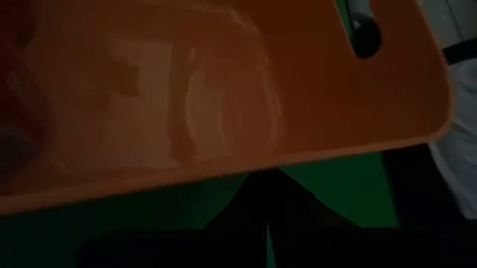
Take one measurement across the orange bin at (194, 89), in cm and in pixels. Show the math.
Real span ≈ 23.1 cm
Edges: (26, 106), (451, 106)
Span in the image = 451 − 26 = 425 px
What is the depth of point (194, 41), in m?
0.21
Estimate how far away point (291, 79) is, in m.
0.22
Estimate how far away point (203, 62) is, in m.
0.20
